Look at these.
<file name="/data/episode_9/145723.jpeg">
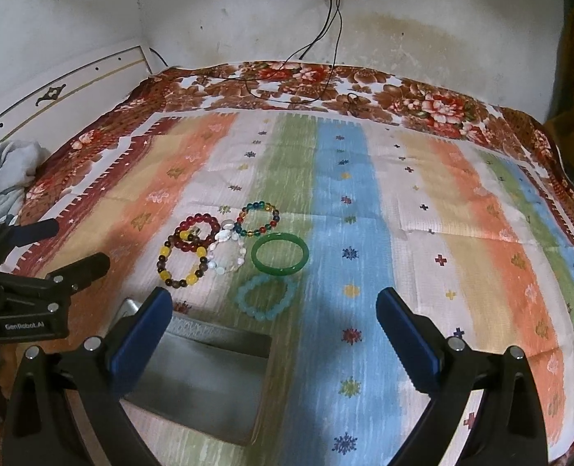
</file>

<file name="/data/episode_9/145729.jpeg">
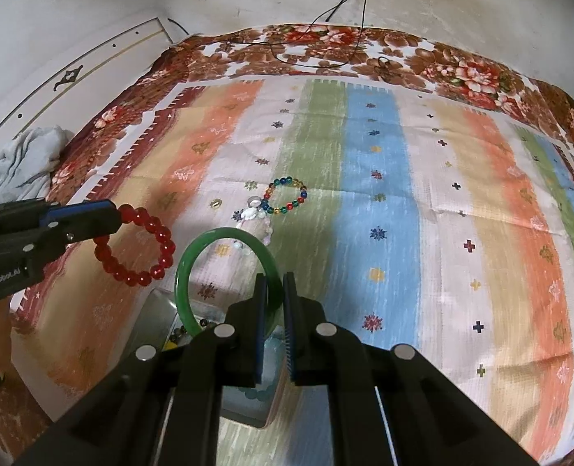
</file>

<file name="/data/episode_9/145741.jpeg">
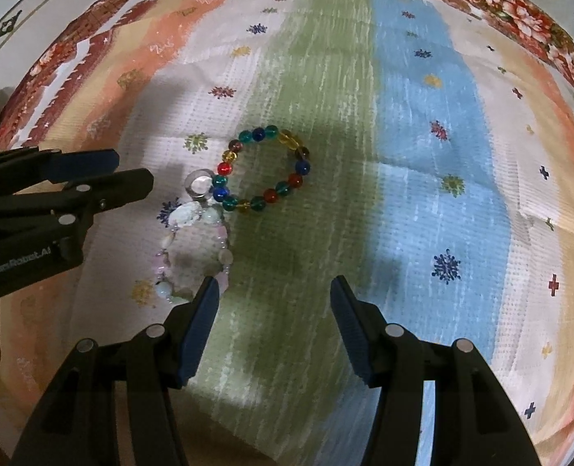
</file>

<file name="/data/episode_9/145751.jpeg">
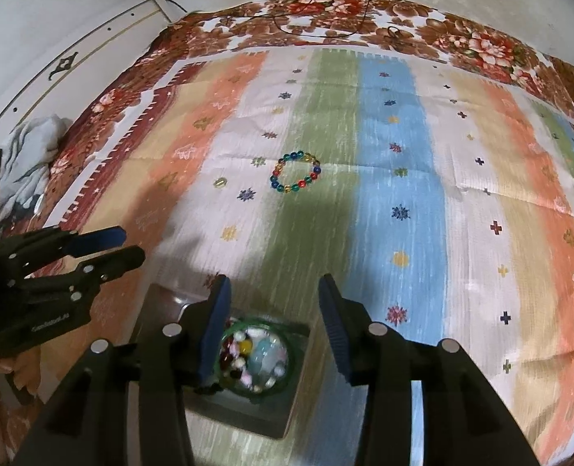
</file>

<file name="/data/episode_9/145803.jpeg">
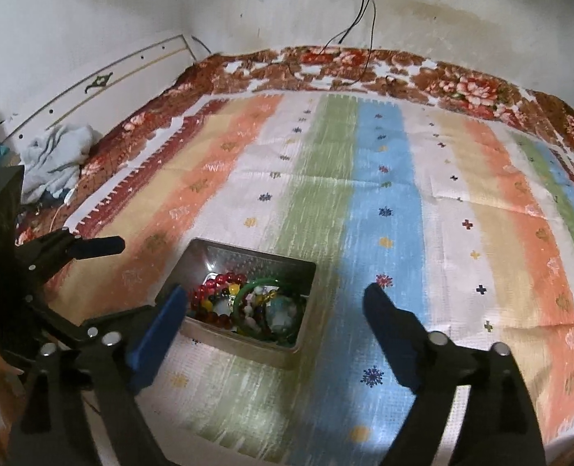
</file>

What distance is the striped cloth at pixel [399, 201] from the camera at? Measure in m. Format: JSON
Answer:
{"result_m": 0.369}
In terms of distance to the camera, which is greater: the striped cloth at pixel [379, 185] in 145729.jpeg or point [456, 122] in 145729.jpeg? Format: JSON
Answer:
{"result": "point [456, 122] in 145729.jpeg"}
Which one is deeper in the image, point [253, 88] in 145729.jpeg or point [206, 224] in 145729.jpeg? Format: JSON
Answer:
{"result": "point [253, 88] in 145729.jpeg"}
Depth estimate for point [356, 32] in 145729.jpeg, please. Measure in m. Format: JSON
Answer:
{"result_m": 0.707}
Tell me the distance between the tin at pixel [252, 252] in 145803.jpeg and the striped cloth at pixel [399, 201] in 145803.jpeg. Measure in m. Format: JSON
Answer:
{"result_m": 0.252}
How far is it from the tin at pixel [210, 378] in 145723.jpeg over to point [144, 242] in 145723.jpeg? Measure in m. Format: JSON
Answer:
{"result_m": 0.220}
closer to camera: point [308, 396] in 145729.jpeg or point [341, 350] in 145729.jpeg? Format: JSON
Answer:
{"result": "point [341, 350] in 145729.jpeg"}
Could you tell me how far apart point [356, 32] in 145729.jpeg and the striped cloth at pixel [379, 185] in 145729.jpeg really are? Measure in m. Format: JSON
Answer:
{"result_m": 0.776}
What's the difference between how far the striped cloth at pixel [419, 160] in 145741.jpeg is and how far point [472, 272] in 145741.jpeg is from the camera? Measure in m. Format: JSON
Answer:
{"result_m": 0.025}
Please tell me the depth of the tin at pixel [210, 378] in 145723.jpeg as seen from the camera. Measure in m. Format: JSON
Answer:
{"result_m": 0.212}
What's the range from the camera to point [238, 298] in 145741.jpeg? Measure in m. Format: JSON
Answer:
{"result_m": 0.145}
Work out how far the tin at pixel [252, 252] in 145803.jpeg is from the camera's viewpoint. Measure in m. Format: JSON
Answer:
{"result_m": 0.254}
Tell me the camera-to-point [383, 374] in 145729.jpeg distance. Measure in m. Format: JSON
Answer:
{"result_m": 0.066}
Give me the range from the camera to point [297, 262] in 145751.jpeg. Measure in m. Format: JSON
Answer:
{"result_m": 0.265}
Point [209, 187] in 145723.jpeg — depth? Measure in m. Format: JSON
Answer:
{"result_m": 0.424}
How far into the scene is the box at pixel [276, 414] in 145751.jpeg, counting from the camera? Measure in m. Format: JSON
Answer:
{"result_m": 0.189}
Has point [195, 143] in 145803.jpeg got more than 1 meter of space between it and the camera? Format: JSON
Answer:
{"result": false}
